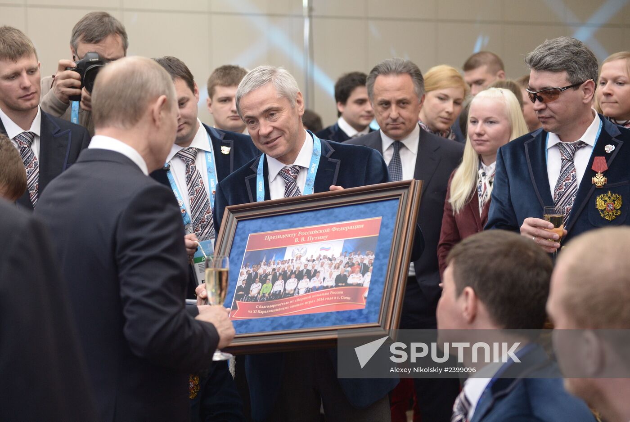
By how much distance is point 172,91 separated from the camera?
2.07 metres

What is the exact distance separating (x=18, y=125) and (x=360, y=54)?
5414 millimetres

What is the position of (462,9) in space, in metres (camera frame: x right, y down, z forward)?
(1.75, -2.40, 8.59)

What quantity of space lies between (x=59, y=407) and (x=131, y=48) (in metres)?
6.81

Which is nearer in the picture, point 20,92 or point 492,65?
point 20,92

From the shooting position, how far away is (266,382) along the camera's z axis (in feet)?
9.27

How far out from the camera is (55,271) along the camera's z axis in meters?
1.23

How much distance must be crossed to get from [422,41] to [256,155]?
543 centimetres

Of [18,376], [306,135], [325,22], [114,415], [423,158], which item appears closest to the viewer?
[18,376]

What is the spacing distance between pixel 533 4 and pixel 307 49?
2.82 meters

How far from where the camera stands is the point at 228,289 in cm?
269

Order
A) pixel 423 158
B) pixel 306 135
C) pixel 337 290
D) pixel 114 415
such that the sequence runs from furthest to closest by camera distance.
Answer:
1. pixel 423 158
2. pixel 306 135
3. pixel 337 290
4. pixel 114 415

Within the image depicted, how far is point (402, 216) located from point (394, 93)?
1729 mm

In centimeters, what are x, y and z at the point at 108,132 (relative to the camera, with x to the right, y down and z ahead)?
(-58, -22, 202)

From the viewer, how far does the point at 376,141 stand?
4121 millimetres

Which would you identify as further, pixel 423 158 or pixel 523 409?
pixel 423 158

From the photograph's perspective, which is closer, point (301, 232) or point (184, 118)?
point (301, 232)

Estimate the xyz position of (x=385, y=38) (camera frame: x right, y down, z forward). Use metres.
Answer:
(0.83, -2.02, 8.46)

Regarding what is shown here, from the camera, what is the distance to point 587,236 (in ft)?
4.45

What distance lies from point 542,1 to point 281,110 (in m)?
6.72

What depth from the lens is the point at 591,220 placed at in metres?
2.90

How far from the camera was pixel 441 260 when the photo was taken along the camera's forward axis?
12.0 feet

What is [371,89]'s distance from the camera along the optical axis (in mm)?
4262
